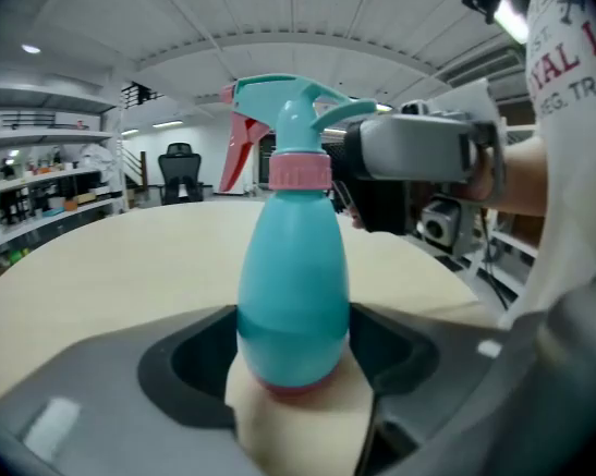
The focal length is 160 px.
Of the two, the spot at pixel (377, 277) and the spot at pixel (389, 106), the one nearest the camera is the spot at pixel (377, 277).
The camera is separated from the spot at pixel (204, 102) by 3.06m.
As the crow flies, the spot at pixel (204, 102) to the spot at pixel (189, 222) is 4.79m.
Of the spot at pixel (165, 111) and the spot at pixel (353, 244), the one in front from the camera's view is the spot at pixel (353, 244).
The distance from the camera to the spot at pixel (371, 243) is 0.40m.
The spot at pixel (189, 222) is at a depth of 0.44m.
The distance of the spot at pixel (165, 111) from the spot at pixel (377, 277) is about 6.68m.
